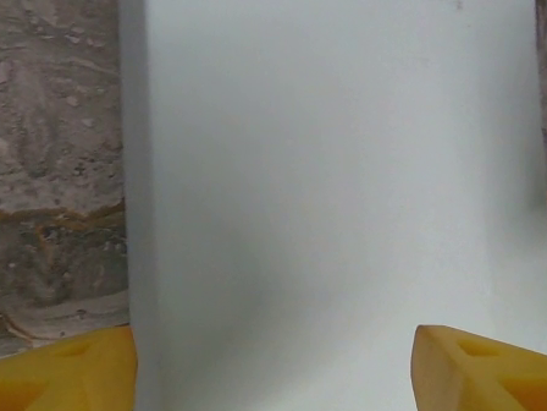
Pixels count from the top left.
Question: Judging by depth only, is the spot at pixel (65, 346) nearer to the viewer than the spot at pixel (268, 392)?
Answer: yes

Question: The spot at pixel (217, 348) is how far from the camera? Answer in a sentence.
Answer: That's 4.1 inches.

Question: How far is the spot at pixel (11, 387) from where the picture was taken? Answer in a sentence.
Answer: I'd say 2.8 inches.

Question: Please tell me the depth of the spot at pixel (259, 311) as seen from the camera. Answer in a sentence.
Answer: The spot at pixel (259, 311) sits about 4.3 inches away.

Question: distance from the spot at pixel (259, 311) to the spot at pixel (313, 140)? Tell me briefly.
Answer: Looks like 1.7 inches.

